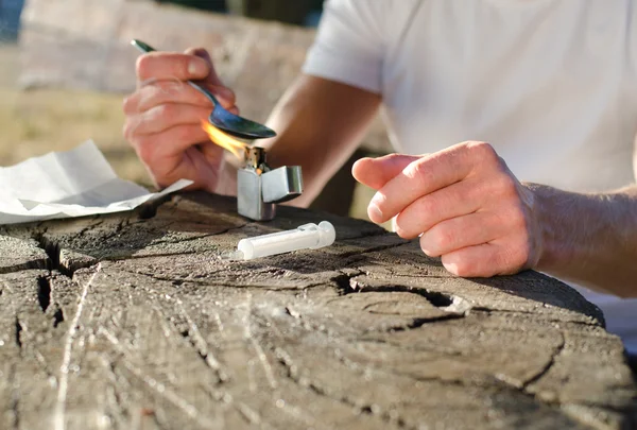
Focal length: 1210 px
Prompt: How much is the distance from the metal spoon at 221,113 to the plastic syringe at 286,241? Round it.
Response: About 7 inches

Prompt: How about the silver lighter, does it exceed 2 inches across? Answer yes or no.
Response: No

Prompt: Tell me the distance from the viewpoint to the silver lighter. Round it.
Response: About 33 inches

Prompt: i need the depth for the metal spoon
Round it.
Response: About 36 inches

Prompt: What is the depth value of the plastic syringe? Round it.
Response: About 31 inches

